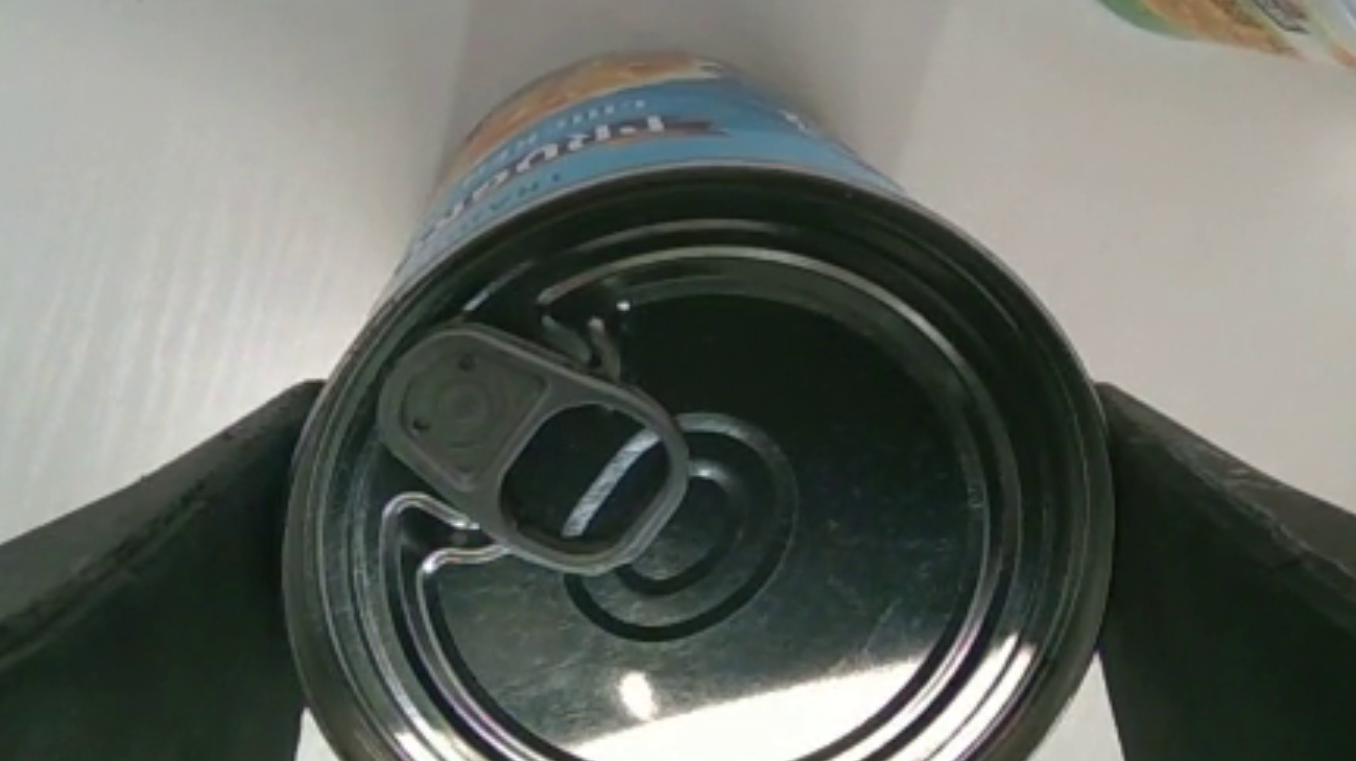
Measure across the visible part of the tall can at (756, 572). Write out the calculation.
True span: about 8.0 cm
Opposite edges: (374, 318), (1026, 753)
Apparent span = sqrt((1026 - 374)^2 + (753 - 318)^2) = 784 px
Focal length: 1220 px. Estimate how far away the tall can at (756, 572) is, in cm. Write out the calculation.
Depth = focal length * true span / apparent span = 1220 * 8.0 / 784 = 12.4 cm
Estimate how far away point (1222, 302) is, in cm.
25.8
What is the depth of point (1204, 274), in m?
0.255
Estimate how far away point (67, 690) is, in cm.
8.1
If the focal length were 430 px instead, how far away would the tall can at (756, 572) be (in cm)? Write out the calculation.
Depth = focal length * true span / apparent span = 430 * 8.0 / 784 = 4.4 cm
